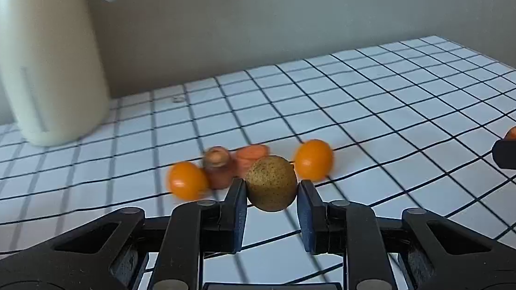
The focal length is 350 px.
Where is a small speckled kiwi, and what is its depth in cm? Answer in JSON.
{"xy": [272, 182], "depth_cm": 14.2}
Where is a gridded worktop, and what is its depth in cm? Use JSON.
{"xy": [412, 100], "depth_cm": 40.5}
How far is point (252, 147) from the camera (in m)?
0.301
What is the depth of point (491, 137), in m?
0.315
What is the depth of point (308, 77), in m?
0.486
